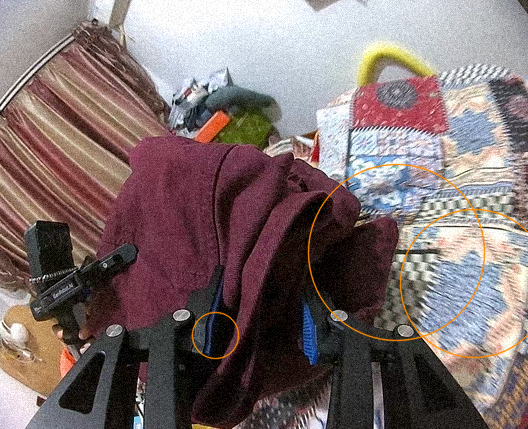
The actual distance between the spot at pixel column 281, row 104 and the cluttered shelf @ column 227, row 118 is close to 45 cm.
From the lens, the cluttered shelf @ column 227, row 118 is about 138 cm away.
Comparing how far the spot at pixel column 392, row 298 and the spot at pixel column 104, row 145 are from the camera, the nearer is the spot at pixel column 392, row 298.
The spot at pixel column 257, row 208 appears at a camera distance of 10 cm.
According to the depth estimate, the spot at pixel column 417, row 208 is 36 cm from the camera.
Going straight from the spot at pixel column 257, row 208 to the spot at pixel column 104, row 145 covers 192 cm.
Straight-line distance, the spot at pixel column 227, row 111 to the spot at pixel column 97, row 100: 115 cm.
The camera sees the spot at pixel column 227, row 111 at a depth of 140 cm.
